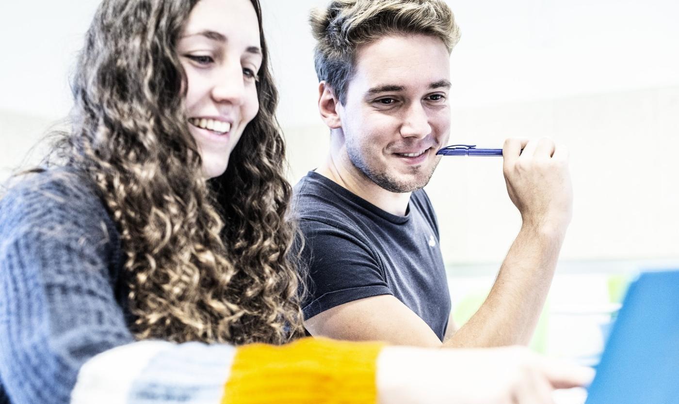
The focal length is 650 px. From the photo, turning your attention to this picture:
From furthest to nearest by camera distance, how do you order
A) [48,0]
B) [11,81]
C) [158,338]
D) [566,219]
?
1. [11,81]
2. [48,0]
3. [566,219]
4. [158,338]

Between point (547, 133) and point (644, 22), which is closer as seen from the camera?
point (644, 22)

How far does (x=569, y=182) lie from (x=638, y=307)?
0.56 metres

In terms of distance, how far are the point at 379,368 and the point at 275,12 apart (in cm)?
282

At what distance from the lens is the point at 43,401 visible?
45 cm

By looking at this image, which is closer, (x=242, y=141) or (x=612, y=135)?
(x=242, y=141)

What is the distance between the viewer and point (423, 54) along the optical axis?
3.89 ft

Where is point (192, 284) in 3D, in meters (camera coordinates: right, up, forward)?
(-0.14, -0.08, 0.64)

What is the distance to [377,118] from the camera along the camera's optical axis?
46.2 inches

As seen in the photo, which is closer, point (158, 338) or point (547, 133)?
point (158, 338)

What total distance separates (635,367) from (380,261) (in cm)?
60

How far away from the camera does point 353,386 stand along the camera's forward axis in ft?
1.23

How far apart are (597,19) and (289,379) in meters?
3.25

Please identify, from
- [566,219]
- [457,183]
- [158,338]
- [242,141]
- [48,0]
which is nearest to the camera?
[158,338]

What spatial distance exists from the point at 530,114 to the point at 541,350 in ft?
5.35

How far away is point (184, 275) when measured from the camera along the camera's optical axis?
64cm

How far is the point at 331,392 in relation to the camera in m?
0.38

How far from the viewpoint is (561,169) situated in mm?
1082

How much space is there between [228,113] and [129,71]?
0.11 m

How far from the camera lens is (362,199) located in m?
1.19

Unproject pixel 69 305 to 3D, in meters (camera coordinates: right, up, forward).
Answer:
(-0.20, -0.07, 0.47)

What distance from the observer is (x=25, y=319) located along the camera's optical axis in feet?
1.55

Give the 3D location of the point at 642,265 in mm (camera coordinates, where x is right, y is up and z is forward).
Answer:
(1760, -368, 3777)
